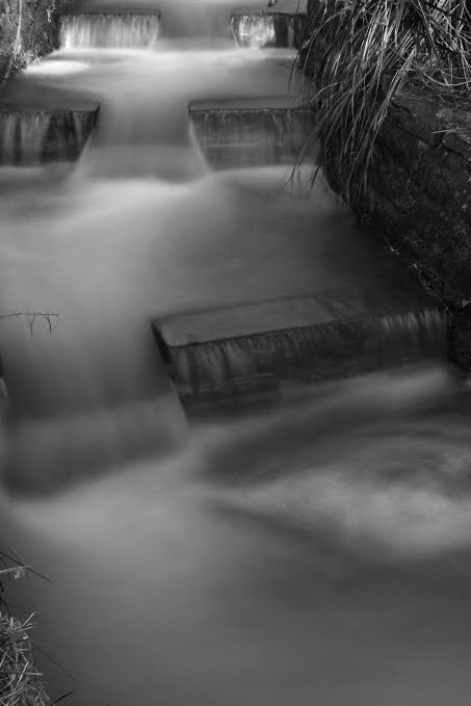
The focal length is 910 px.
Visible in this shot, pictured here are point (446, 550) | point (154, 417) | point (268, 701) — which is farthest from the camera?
point (154, 417)

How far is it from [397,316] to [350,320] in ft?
0.73

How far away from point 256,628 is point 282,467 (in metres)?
0.69

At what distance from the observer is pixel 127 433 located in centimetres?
308

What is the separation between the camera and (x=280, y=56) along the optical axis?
5419 mm

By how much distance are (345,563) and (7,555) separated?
36.8 inches

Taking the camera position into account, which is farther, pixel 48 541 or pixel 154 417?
pixel 154 417

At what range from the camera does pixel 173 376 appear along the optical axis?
317cm

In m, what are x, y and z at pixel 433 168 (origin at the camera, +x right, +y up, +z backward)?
(0.77, 0.72, -3.57)

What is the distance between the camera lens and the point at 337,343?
332cm

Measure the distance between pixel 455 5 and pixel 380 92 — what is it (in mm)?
455

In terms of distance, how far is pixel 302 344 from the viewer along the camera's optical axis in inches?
129

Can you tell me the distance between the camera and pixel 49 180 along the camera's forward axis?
172 inches

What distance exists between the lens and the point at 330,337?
3.31 metres

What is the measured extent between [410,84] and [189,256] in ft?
3.83

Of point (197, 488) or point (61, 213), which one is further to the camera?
point (61, 213)

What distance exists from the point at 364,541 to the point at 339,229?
183 cm

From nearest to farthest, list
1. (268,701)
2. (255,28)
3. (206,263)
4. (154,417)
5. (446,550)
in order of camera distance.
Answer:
(268,701)
(446,550)
(154,417)
(206,263)
(255,28)

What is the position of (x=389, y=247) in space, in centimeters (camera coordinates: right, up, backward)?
(66, 45, -395)

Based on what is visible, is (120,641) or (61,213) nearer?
(120,641)

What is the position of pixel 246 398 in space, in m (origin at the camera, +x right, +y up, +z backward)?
(0.04, -0.16, -3.22)

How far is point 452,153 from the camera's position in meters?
3.46

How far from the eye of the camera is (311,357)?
10.8 ft
